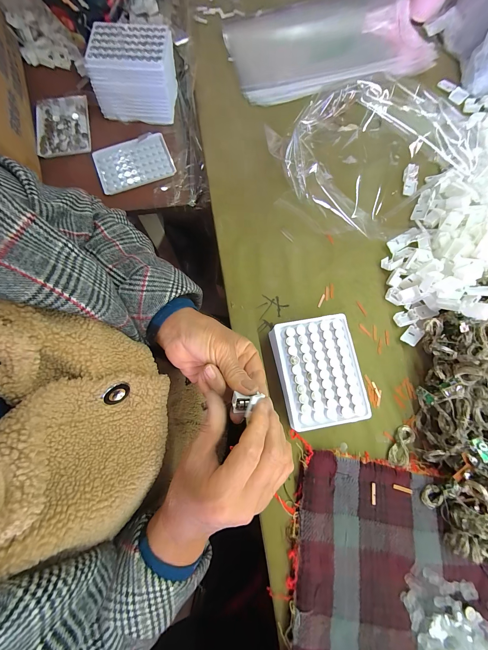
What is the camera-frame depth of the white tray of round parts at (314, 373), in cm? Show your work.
Opposite edges: (306, 319), (333, 426)
Actual size across the view: about 14.1 cm
Apparent size = sqrt((333 - 306)^2 + (426 - 319)^2) = 110 px
Focal length: about 250 px
Depth = focal length * actual size / apparent size = 250 * 14.1 / 110 = 32.0 cm
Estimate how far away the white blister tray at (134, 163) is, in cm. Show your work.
Opposite edges: (98, 176), (169, 152)
Actual size across the view: about 13.5 cm
Apparent size = sqrt((169 - 98)^2 + (176 - 152)^2) = 75 px
Depth = focal length * actual size / apparent size = 250 * 13.5 / 75 = 45.0 cm
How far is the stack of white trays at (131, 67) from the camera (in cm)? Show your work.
Opposite edges: (131, 23), (131, 122)
Actual size across the view: about 17.3 cm
Apparent size = 122 - 23 = 99 px
Depth = focal length * actual size / apparent size = 250 * 17.3 / 99 = 43.7 cm
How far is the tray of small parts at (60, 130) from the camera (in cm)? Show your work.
Opposite edges: (64, 97), (64, 156)
Actual size across the view: about 10.8 cm
Apparent size = 156 - 97 = 59 px
Depth = focal length * actual size / apparent size = 250 * 10.8 / 59 = 45.8 cm
